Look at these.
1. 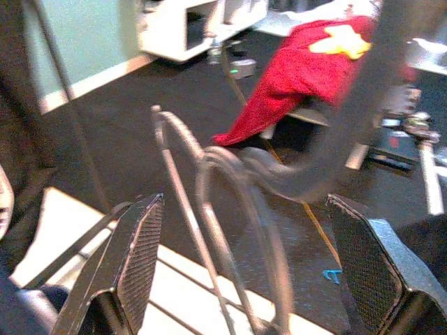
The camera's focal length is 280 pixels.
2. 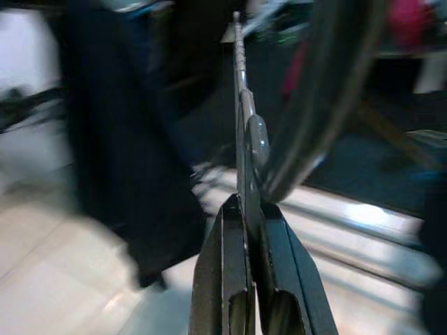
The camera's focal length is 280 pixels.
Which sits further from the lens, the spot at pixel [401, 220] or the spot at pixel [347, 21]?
the spot at pixel [401, 220]
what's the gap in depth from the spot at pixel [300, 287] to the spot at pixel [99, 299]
approx. 32.1 in
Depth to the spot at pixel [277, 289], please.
approx. 2.5 in
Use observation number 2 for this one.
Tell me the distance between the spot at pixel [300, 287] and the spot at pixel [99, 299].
approx. 39.0 in
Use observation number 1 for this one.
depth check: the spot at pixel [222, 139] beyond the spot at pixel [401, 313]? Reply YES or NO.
YES
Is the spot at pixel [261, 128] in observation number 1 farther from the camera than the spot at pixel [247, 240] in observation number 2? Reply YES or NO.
YES
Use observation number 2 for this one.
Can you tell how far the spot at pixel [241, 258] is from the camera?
approx. 2.8 in
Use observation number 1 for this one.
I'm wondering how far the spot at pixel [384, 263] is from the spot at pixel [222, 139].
approx. 52.3 in
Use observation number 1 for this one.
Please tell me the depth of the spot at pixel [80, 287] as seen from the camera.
approx. 2.7 in
